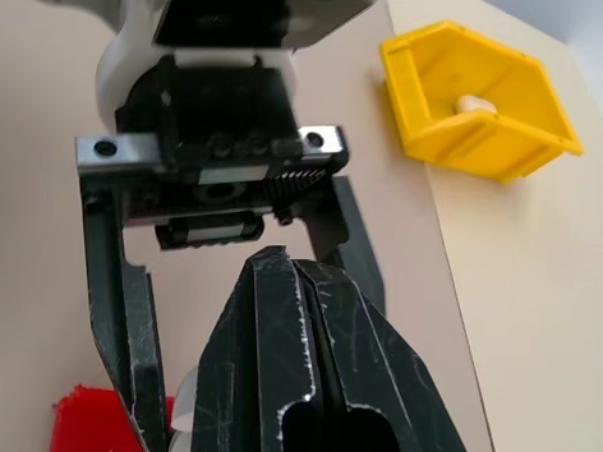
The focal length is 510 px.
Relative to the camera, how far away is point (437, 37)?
483mm

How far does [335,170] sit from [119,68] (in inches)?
2.74

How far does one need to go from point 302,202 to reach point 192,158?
0.05 metres

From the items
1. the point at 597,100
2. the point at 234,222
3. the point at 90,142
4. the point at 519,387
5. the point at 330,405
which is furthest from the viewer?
the point at 597,100

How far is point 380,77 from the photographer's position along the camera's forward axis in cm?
50.5

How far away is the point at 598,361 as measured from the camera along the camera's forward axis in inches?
18.38

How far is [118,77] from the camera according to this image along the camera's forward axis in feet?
0.46

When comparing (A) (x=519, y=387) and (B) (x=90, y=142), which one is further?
(A) (x=519, y=387)

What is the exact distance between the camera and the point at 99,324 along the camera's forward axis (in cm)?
11.8

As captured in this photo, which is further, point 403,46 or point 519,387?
point 403,46

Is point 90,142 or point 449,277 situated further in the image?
point 449,277

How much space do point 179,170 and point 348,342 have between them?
0.257ft

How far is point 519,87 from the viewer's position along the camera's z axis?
0.55 metres

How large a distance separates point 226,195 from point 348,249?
0.129ft

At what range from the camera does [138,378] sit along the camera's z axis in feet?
0.38

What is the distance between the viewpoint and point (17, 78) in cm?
29.5

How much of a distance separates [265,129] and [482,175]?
1.375ft

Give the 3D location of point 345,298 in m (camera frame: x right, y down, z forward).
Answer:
(0.006, 0.010, 0.074)

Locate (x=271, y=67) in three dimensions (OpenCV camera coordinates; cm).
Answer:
(-0.9, -4.5, 14.5)

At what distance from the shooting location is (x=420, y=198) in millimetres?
446

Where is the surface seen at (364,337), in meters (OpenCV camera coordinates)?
(0.008, 0.015, 0.068)

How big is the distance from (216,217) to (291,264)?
84 millimetres

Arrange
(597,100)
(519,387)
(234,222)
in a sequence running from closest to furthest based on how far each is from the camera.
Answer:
(234,222), (519,387), (597,100)
